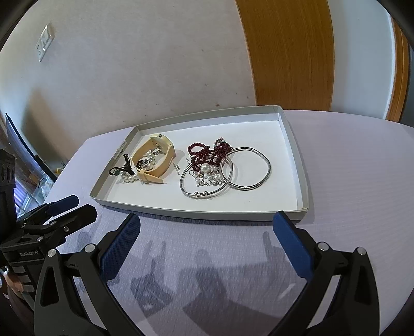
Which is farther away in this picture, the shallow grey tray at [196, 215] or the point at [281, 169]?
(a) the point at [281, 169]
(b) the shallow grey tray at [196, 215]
(a) the point at [281, 169]
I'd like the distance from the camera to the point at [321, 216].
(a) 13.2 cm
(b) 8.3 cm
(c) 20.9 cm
(a) 13.2 cm
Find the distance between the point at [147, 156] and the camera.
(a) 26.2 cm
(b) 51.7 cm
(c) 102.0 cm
(a) 26.2 cm
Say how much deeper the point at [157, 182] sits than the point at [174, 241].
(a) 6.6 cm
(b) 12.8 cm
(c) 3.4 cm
(a) 6.6 cm
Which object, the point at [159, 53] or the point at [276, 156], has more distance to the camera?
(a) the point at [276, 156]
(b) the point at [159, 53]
(b) the point at [159, 53]
